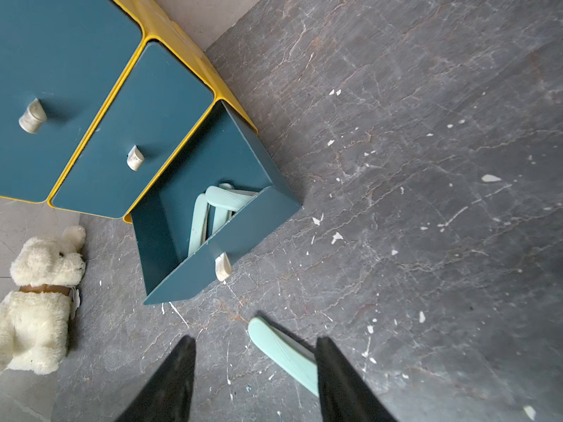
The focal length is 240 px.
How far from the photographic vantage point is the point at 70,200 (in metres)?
0.222

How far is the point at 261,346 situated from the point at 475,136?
0.239 metres

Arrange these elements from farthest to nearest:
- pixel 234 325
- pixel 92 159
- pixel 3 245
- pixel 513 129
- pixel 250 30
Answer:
pixel 3 245
pixel 250 30
pixel 234 325
pixel 92 159
pixel 513 129

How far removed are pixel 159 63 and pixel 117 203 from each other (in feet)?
0.507

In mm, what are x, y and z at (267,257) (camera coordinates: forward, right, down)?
(253, -17, 47)

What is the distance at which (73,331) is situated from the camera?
0.427 meters

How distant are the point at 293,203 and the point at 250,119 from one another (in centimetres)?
12.9

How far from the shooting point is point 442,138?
0.201 m

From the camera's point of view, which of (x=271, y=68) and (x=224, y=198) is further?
(x=271, y=68)

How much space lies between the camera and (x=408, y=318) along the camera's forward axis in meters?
0.187

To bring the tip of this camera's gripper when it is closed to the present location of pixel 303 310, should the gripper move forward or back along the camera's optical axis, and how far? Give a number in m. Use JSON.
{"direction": "forward", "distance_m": 0.129}

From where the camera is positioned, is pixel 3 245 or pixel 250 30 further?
pixel 3 245

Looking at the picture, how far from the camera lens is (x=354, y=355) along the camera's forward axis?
0.647ft

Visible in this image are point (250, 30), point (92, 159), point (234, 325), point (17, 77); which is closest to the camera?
point (17, 77)

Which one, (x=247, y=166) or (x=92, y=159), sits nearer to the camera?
(x=92, y=159)

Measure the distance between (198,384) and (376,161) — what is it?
29.0cm

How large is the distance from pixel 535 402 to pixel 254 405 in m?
0.200

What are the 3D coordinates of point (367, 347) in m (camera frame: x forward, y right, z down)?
(0.194, 0.067, 0.100)

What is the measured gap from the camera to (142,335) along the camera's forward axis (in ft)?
1.061

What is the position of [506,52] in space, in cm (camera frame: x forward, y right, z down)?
(19.5, 16.5, -11.0)

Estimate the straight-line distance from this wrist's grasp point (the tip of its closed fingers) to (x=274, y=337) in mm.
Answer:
142

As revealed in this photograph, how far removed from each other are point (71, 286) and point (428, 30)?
0.662 metres

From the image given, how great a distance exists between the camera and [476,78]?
0.655ft

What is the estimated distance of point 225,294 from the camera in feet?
0.883

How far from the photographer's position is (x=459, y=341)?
0.171m

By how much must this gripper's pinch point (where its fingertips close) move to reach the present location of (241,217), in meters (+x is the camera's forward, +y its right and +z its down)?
(0.108, -0.026, -0.046)

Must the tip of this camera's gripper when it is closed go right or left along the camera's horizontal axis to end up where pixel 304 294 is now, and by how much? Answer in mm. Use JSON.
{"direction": "right", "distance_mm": 29}
